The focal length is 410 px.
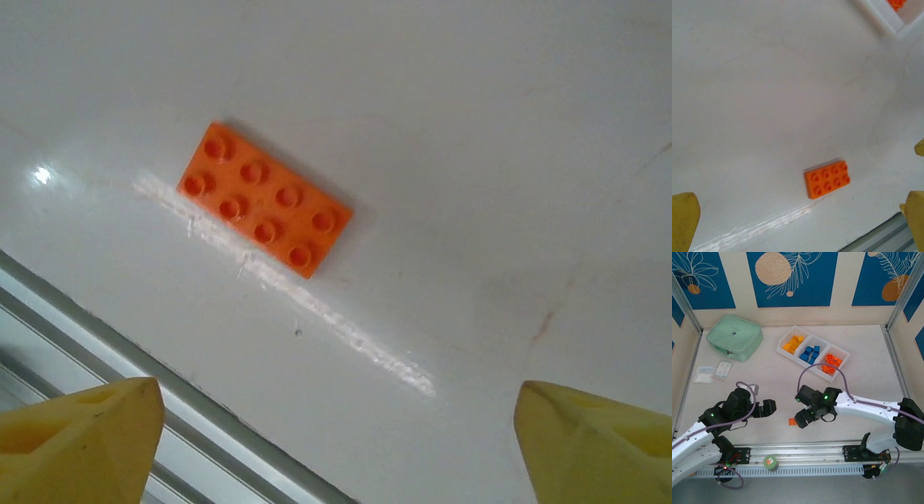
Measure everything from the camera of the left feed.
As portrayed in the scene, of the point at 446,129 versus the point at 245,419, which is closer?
the point at 446,129

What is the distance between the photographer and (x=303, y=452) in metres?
0.190

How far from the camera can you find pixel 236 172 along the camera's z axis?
15.5 centimetres

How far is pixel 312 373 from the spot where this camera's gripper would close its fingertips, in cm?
8.9

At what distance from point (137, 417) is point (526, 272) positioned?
13.9 cm

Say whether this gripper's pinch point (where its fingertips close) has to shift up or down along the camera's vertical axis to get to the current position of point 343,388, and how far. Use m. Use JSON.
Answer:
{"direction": "down", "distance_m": 0.026}

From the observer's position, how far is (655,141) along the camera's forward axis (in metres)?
0.142

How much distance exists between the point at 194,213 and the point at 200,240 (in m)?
0.012

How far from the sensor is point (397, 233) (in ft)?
0.531

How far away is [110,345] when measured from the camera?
0.631 ft

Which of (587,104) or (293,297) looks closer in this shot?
(587,104)

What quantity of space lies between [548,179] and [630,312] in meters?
0.061

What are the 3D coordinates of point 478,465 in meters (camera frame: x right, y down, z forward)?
(0.063, 0.093, 0.179)

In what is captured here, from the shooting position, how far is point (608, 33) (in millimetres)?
137

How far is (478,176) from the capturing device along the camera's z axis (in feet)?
0.502

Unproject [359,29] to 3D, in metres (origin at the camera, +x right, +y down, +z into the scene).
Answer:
(0.009, -0.081, 0.148)

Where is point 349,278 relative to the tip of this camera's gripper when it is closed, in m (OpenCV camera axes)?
(0.005, -0.023, 0.075)

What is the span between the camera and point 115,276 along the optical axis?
0.604 ft

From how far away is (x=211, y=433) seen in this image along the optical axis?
0.632ft

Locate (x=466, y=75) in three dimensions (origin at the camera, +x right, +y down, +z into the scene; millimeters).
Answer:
(47, -63, 146)

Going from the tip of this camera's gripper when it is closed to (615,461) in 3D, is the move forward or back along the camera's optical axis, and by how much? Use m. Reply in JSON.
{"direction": "back", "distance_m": 0.031}

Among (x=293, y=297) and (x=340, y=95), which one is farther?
(x=293, y=297)

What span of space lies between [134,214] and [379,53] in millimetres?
120

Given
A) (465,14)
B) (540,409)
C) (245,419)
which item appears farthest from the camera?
(245,419)

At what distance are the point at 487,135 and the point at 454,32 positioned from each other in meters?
0.037

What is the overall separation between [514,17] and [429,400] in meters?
0.150

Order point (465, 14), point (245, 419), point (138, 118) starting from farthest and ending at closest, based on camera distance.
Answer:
point (245, 419) > point (138, 118) > point (465, 14)
